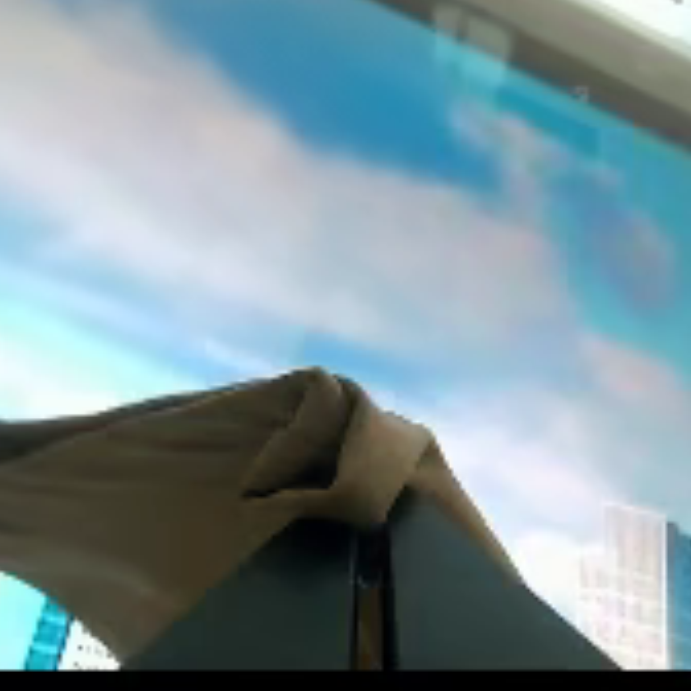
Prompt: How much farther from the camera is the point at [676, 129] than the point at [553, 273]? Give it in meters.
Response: It's 0.108 meters deeper.

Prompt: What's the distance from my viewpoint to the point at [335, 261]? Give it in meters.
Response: Depth: 0.519 meters.

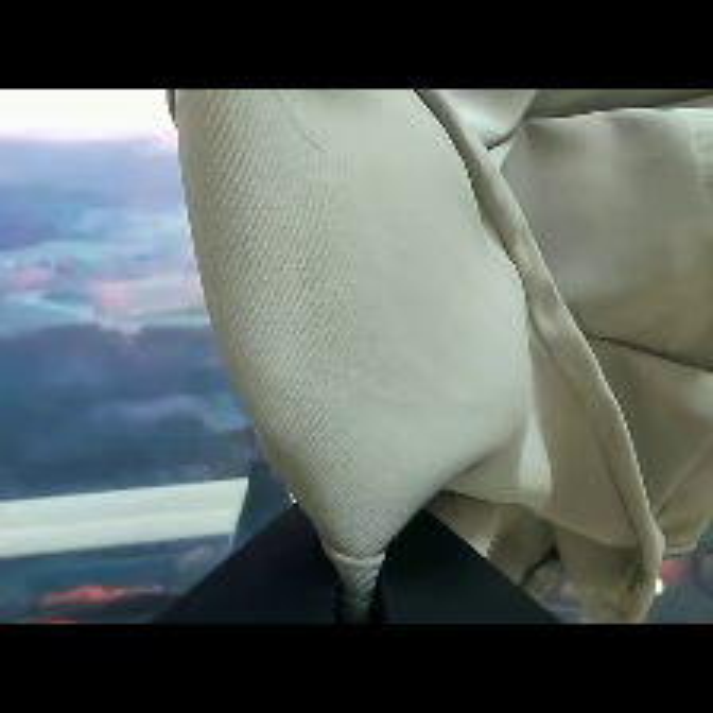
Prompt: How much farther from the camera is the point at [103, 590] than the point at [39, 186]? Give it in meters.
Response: It's 0.048 meters deeper.

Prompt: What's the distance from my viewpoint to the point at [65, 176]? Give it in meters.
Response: Depth: 0.310 meters.

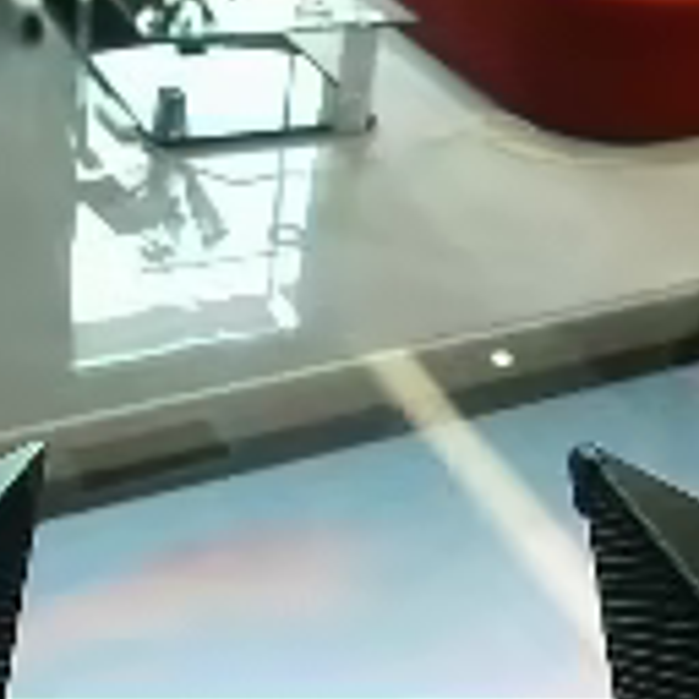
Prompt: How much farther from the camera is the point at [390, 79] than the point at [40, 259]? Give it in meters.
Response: It's 0.790 meters deeper.

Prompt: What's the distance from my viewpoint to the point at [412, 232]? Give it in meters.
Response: Depth: 2.478 meters.

